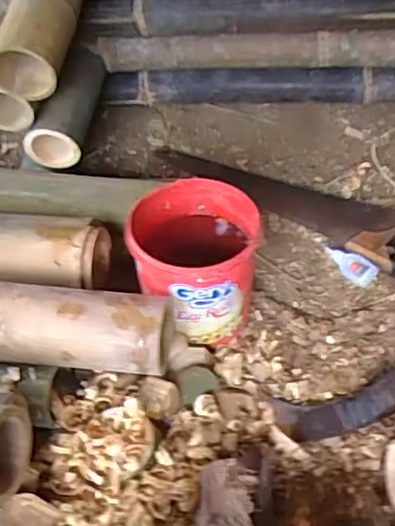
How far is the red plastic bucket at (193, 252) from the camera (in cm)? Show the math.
Edges: (196, 178), (196, 343)
Physical size ≈ 19.5 cm
Size in the image = 343 - 178 = 165 px
Focal length ≈ 580 px
Distance from the camera = focal length × physical size / size in the image = 580 × 19.5 / 165 = 68.5 cm
